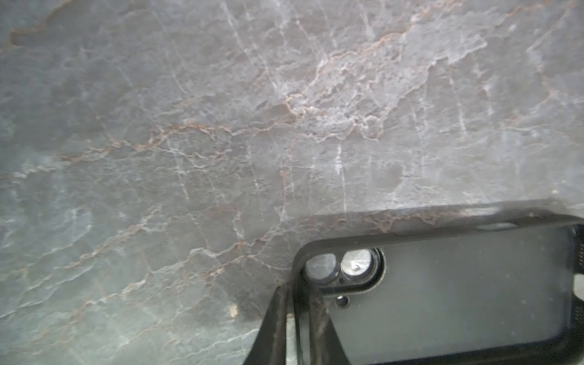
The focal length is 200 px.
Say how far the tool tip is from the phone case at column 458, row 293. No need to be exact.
8 cm

